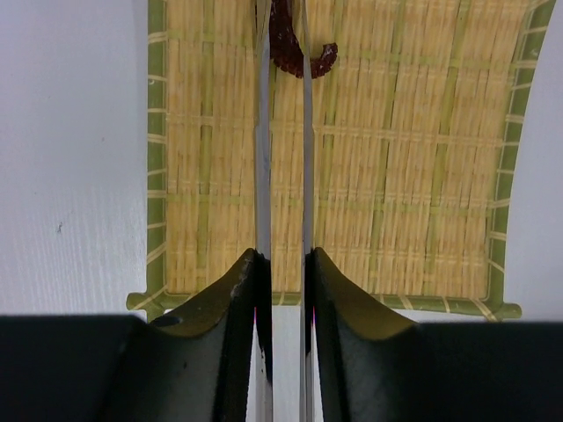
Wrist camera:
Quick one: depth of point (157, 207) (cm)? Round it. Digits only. 19
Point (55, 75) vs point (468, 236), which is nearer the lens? point (55, 75)
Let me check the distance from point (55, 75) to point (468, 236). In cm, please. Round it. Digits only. 25
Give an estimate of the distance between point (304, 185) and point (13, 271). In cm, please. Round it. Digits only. 18
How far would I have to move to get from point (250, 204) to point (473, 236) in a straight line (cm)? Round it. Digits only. 14
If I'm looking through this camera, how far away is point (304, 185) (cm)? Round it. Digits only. 20
